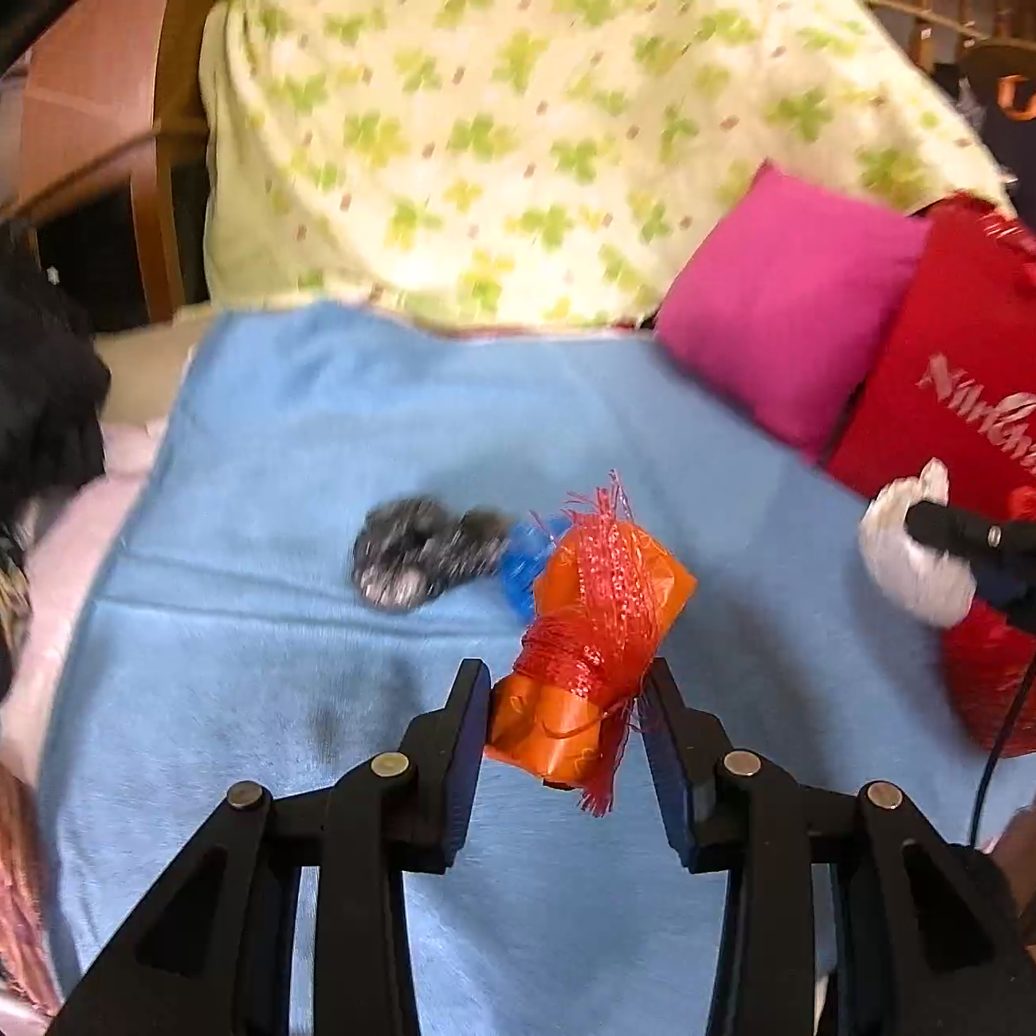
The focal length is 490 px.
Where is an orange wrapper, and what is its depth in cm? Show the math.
Position in the image: (610, 591)
Edges: (535, 619), (649, 662)
Apparent size = √((649 − 535)² + (662 − 619)²) = 122 px
Real size ≈ 2.9 cm
Distance = focal length × real size / apparent size = 490 × 2.9 / 122 = 11.6 cm
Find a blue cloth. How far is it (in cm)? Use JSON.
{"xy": [229, 653], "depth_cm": 27.7}
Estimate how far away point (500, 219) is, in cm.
75.8
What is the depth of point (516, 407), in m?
0.52
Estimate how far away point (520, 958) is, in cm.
17.7
